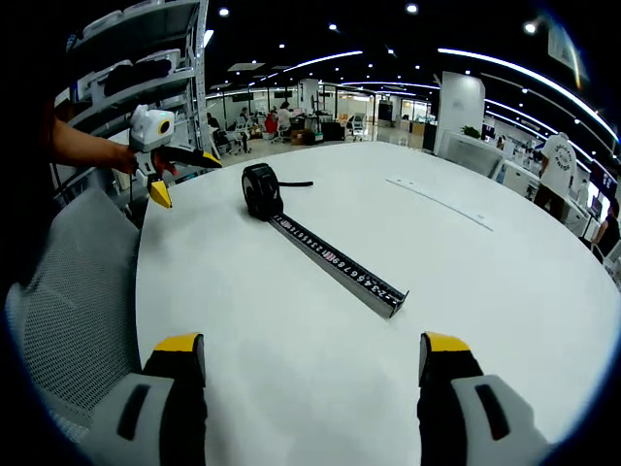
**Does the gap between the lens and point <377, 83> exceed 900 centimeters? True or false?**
false

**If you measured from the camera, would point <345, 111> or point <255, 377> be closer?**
Pretty sure it's point <255, 377>.

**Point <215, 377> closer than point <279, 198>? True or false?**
true

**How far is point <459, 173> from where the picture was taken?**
Point <459, 173> sits about 62.0 centimeters away.

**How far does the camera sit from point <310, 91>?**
It's about 504.7 centimeters away.

